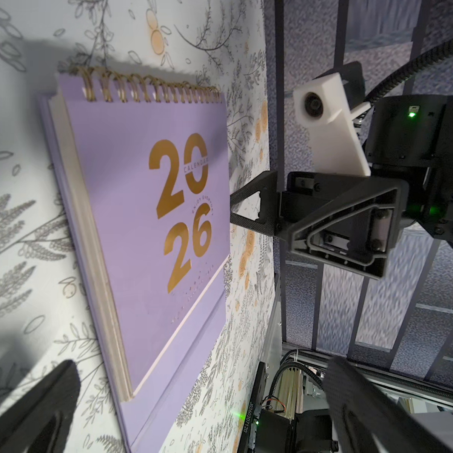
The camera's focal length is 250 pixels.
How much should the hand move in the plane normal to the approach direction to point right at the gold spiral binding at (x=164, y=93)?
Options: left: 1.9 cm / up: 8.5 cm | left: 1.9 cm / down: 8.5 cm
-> left: 1.9 cm / up: 8.5 cm
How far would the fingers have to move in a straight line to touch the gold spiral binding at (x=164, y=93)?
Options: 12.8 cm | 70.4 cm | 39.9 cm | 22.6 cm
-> 12.8 cm
